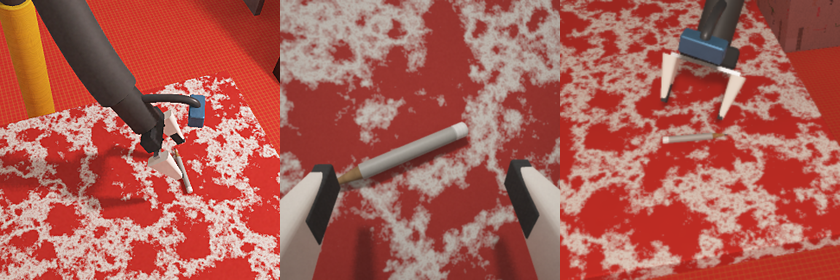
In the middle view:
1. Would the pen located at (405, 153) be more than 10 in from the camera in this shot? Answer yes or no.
No
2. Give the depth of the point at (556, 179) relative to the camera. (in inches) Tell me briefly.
Around 6.8 in.
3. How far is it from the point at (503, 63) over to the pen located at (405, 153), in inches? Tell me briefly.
roughly 4.1 in
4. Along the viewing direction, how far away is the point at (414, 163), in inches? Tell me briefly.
I'd estimate 6.1 in.
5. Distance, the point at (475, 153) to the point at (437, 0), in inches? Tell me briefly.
approx 4.5 in
